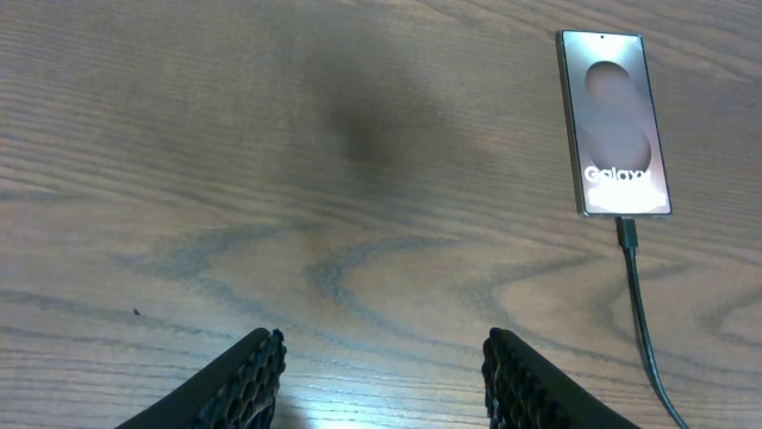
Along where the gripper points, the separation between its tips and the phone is twenty-three centimetres.
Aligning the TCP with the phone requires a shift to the right.
